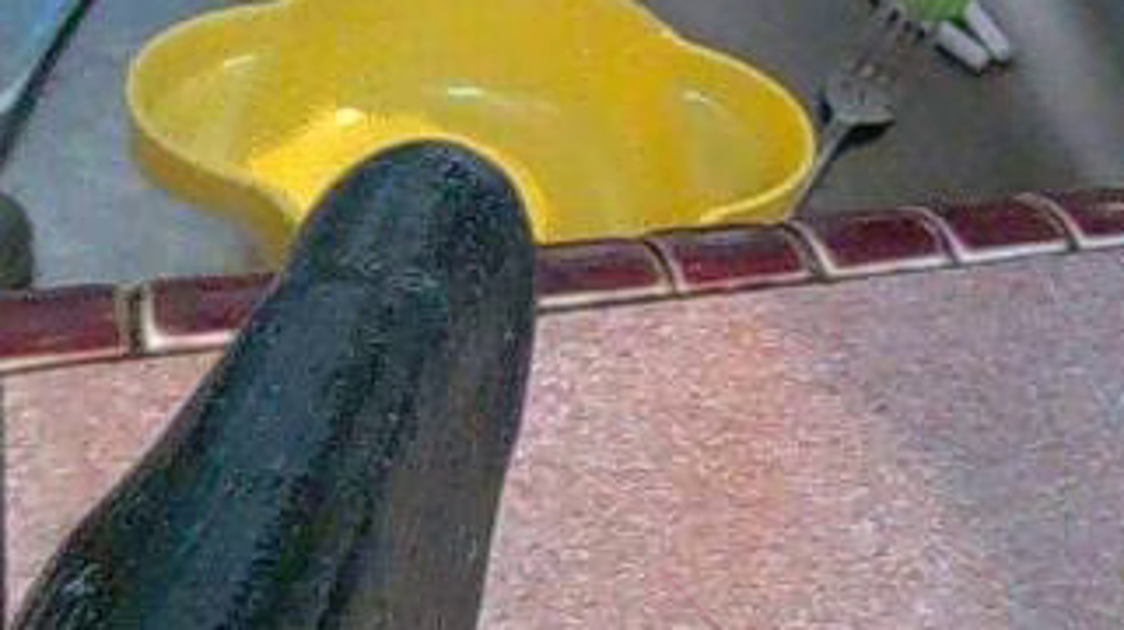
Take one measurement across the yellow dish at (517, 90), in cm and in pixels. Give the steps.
Actual size ~ 14.1 cm
Edge pixels: (132, 114), (772, 75)
Size in the image = sqrt((772 - 132)**2 + (114 - 75)**2) = 641 px
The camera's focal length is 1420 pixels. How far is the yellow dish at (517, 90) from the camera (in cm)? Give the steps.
Depth = focal length * actual size / size in the image = 1420 * 14.1 / 641 = 31.2 cm
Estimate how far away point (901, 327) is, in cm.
17.7
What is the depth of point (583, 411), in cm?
15.5
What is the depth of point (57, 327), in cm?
14.4
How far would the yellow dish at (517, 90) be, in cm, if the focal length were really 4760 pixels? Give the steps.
Depth = focal length * actual size / size in the image = 4760 * 14.1 / 641 = 104.7 cm
